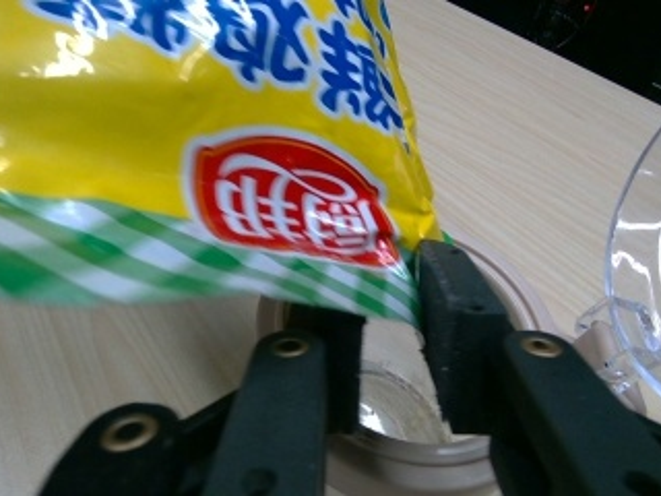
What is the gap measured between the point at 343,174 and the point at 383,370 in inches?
5.63

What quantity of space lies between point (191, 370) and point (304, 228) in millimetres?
144

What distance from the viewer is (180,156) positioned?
0.235ft

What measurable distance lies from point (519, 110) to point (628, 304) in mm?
340

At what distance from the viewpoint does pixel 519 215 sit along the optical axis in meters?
0.297

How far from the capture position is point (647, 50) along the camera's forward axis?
4.909ft

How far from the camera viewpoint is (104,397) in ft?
0.615

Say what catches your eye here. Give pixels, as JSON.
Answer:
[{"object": "clear cup", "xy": [407, 414]}]

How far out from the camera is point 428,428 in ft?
0.630

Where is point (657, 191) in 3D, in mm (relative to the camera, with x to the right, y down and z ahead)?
(81, -14, 108)

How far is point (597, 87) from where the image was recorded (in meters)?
0.453

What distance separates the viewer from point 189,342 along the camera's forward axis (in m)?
0.209

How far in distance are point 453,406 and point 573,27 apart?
2138mm

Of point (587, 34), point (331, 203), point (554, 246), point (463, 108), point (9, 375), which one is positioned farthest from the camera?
point (587, 34)

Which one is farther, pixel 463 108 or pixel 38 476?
pixel 463 108

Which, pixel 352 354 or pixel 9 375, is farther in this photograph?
pixel 9 375

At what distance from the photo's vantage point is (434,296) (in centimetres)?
8.2

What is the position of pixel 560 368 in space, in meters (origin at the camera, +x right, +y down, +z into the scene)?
(0.034, 0.018, 0.064)
